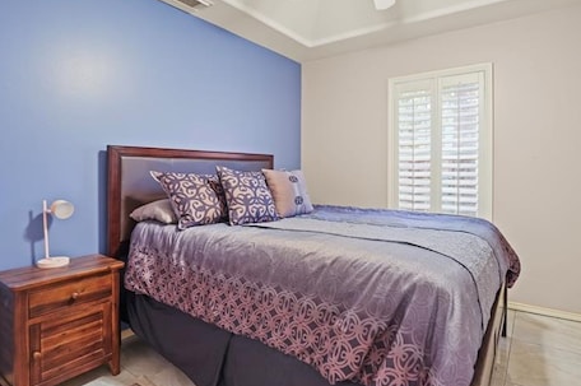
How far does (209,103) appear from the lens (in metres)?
3.13

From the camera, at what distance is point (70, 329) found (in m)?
2.01

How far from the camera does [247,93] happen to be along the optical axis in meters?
3.49

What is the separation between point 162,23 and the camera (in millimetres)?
2736

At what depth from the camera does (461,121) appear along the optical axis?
300 centimetres

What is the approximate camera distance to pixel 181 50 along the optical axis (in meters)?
2.88

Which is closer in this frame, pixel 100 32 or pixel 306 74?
pixel 100 32

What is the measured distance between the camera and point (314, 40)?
141 inches

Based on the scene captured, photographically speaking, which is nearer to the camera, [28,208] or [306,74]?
[28,208]

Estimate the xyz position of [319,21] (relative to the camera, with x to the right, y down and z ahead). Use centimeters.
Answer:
(31, -181, 342)

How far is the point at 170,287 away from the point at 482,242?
1.80 m

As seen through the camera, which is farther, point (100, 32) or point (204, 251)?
point (100, 32)

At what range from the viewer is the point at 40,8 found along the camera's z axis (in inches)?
84.7

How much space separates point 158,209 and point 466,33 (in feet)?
9.93

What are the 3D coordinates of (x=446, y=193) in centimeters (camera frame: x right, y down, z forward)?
(150, -1, 313)

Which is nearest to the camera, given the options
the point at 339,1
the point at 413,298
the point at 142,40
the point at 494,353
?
the point at 413,298

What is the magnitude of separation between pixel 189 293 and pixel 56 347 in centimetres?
68

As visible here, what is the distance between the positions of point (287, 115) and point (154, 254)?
231 cm

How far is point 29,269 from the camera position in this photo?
211 cm

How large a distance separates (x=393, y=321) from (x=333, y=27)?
3035 mm

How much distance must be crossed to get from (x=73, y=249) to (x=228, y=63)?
6.55ft

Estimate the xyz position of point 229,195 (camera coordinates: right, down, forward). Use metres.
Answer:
(-0.40, 0.01, 2.42)

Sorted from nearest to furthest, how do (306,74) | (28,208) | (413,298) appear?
(413,298), (28,208), (306,74)
